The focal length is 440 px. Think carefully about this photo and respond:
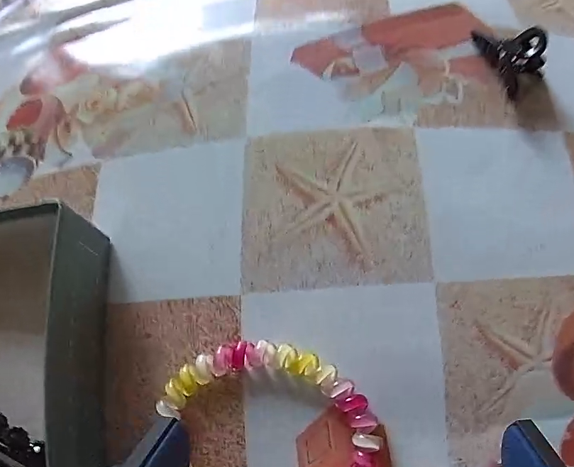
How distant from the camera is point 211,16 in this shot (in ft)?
0.676

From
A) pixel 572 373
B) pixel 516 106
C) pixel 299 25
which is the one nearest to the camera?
pixel 572 373

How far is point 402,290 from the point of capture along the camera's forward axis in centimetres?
14.2

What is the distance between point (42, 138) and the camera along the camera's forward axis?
195mm

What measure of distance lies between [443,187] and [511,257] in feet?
0.119

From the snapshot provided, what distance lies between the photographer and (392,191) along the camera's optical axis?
0.156 m

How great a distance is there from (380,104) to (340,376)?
108 millimetres

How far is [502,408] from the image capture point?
0.402 ft

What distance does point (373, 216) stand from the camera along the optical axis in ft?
0.503

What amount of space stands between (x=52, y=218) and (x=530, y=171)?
0.589 ft

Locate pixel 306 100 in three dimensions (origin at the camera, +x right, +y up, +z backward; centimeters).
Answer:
(0.7, 5.6, -17.6)

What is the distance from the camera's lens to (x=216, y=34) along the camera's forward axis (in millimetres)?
200

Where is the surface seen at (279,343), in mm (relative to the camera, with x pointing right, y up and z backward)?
(-3, -36, -141)

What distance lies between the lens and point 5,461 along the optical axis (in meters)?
0.121

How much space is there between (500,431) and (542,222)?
3.10 inches

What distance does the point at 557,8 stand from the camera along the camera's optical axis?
18.6cm

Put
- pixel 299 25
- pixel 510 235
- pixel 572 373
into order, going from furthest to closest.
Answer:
1. pixel 299 25
2. pixel 510 235
3. pixel 572 373

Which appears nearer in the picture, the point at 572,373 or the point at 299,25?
the point at 572,373

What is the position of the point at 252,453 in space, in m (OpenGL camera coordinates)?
(-0.013, -0.071, -0.129)

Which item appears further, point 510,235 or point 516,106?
point 516,106

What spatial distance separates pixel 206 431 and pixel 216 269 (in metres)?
0.057

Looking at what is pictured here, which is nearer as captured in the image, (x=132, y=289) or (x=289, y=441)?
(x=289, y=441)

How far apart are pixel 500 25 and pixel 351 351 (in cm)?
17.3
